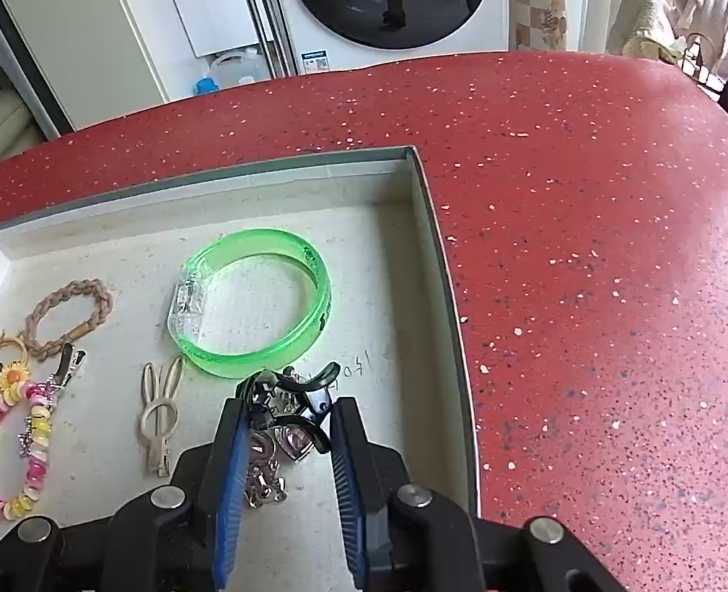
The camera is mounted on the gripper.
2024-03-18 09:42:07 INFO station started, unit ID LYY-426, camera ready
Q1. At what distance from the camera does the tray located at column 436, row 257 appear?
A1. around 6.7 inches

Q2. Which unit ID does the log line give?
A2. The log line gives the unit ID LYY-426.

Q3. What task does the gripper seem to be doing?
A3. Picking up or placing small accessories.

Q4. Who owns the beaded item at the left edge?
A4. Can't tell from the photo.

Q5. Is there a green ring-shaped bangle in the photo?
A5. Yes, there is a green ring-shaped bangle.

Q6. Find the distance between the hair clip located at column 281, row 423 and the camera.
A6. around 4.9 inches

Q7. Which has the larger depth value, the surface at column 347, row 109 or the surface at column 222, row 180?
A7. the surface at column 347, row 109

